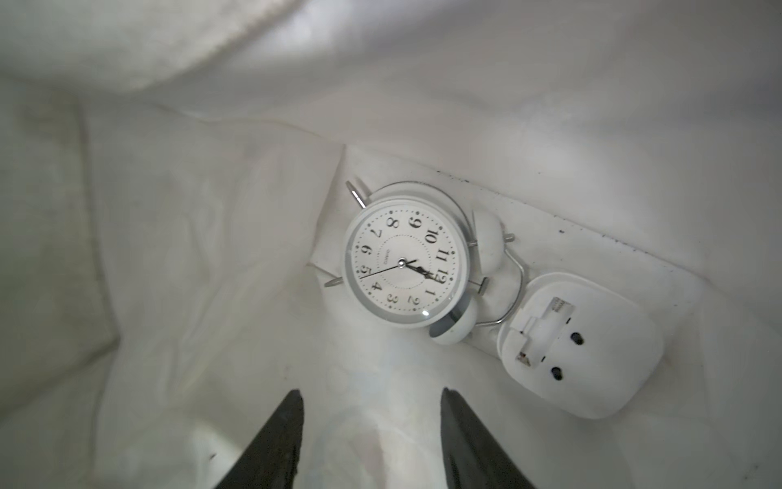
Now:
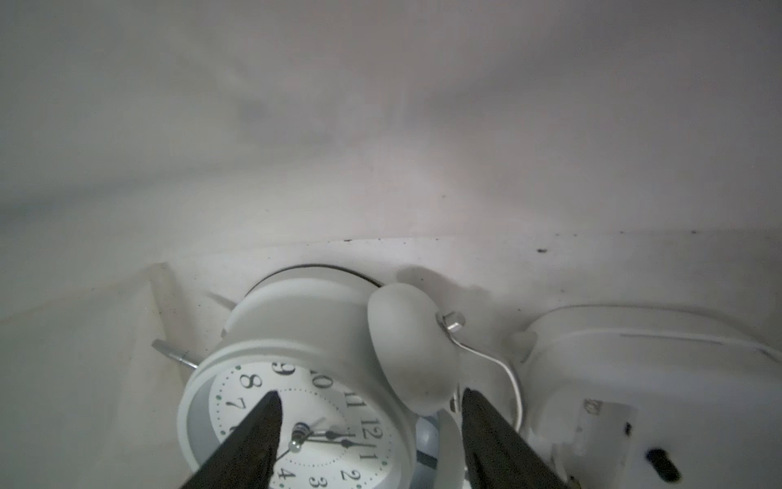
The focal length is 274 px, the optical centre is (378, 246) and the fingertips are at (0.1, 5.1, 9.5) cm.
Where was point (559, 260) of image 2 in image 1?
[568, 240]
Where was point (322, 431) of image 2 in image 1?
[415, 266]
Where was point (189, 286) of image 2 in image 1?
[348, 168]
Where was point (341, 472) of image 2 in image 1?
[409, 297]
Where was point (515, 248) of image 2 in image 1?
[549, 224]
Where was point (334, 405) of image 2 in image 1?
[429, 254]
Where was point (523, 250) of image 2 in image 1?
[553, 227]
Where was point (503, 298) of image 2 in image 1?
[529, 251]
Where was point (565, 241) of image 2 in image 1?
[575, 230]
